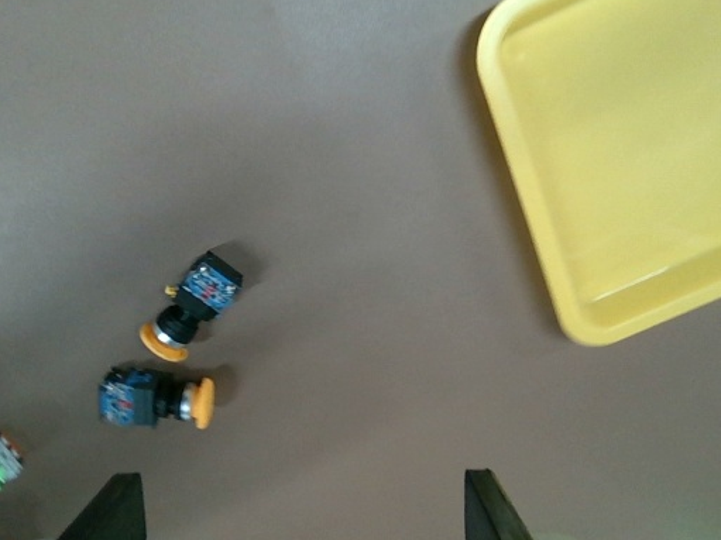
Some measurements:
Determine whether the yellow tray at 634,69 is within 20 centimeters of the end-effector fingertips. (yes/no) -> no
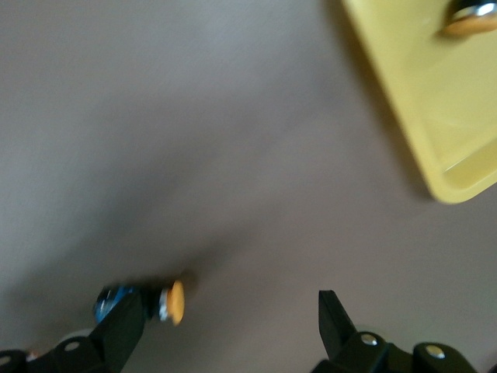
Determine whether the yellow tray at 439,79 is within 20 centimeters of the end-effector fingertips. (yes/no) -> no
